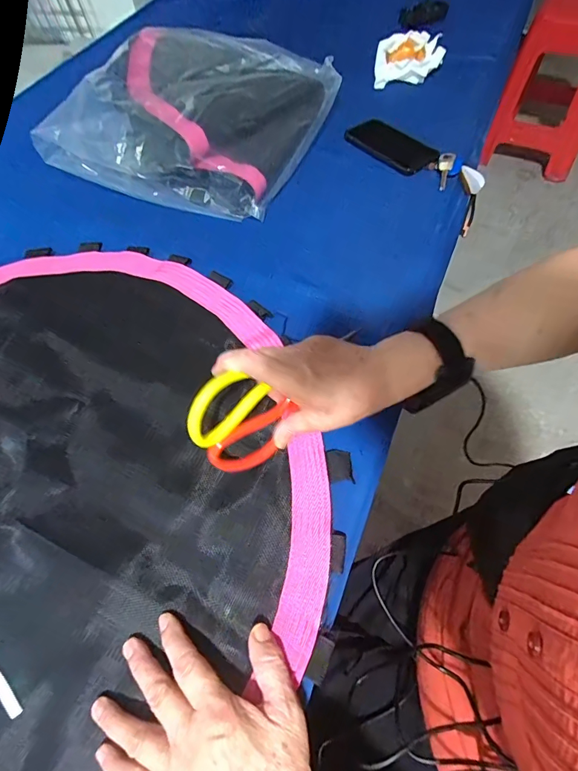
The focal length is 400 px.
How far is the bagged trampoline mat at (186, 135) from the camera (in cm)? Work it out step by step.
Edges: (32, 139), (340, 77)
Real span ≈ 55.5 cm
Span in pixels = √((340 - 32)² + (139 - 77)²) = 314 px
Distance = focal length × real span / span in pixels = 400 × 55.5 / 314 = 70.7 cm
